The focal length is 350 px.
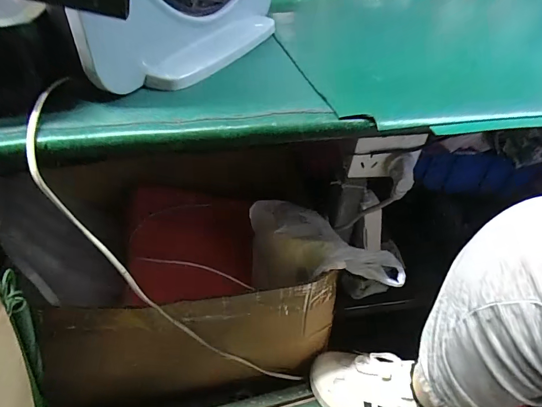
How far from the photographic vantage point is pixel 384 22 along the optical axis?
82.5 cm

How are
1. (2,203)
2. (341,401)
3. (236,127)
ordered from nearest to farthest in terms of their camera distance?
(236,127) < (2,203) < (341,401)

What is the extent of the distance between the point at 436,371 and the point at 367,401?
19.4 centimetres

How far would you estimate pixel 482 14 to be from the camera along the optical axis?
2.953 ft

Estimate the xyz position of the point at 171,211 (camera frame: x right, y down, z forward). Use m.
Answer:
(-0.180, 0.014, 0.638)

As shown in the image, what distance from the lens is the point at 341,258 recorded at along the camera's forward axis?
1.535ft

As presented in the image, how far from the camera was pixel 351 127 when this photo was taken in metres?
0.33

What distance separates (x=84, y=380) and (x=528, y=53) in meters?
1.24

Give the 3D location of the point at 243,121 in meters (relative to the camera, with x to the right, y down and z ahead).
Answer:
(-0.024, -0.073, 0.313)

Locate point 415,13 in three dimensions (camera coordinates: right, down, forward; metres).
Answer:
(0.343, -0.450, 0.836)

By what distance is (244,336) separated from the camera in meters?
0.51

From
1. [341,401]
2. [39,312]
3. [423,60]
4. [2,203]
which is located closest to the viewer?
[39,312]

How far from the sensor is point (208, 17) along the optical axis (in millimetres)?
417

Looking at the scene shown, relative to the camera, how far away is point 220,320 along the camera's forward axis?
0.48 meters

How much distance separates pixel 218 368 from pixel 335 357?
0.20 m

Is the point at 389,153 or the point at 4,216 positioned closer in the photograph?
the point at 389,153

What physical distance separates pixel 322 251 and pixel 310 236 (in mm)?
29

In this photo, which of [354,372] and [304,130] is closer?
[304,130]

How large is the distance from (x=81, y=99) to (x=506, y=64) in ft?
3.52

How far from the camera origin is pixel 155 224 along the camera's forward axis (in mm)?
642

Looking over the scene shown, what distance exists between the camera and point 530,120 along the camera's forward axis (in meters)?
0.34

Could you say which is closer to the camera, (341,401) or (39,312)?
(39,312)

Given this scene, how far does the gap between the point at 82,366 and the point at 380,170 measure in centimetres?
49.2
